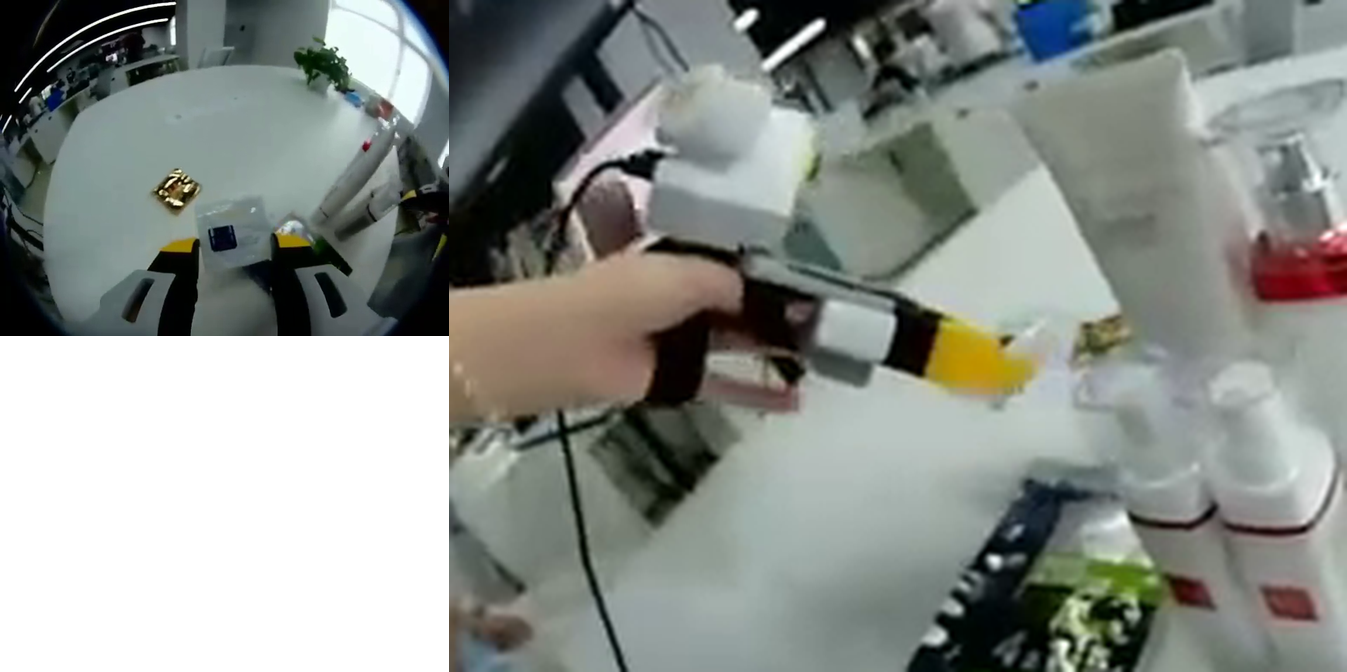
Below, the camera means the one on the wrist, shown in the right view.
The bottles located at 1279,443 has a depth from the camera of 14.7 cm.
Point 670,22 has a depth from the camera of 436.1 cm.
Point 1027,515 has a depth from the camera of 35.1 cm.
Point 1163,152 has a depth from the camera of 18.5 cm.
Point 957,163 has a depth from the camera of 318.2 cm.
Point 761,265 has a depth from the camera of 30.4 cm.
